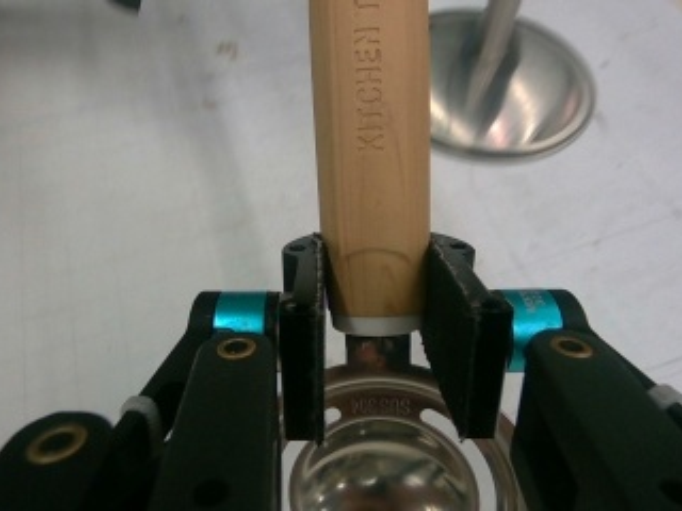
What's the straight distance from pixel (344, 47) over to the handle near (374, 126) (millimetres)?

15 mm

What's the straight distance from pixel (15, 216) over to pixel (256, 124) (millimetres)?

147 mm

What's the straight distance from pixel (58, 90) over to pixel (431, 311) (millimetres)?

321 mm

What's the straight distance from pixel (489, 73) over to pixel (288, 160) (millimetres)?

142 mm

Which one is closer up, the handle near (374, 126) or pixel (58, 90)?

the handle near (374, 126)

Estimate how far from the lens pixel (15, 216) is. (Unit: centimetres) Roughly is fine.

25 cm

